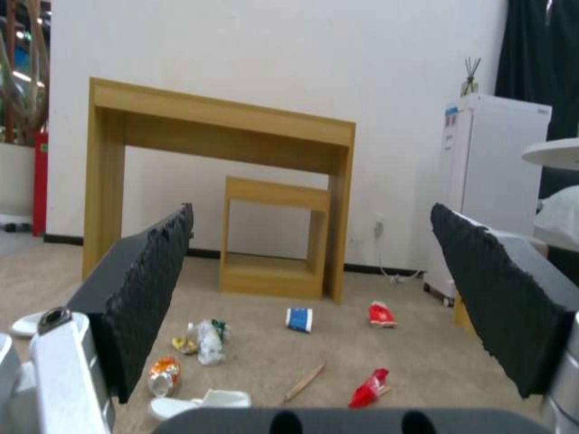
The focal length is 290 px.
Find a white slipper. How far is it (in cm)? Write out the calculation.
Location: (163, 408)
Endpoints: (149, 410), (248, 395)
Span in the image = sqrt((248 - 149)**2 + (410 - 395)**2) = 100 px
True span ~ 25.5 cm
Distance from the camera = focal length * true span / span in the image = 290 * 25.5 / 100 = 74.0 cm
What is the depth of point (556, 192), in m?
2.459
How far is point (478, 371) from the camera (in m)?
1.159
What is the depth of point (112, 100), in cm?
138.0
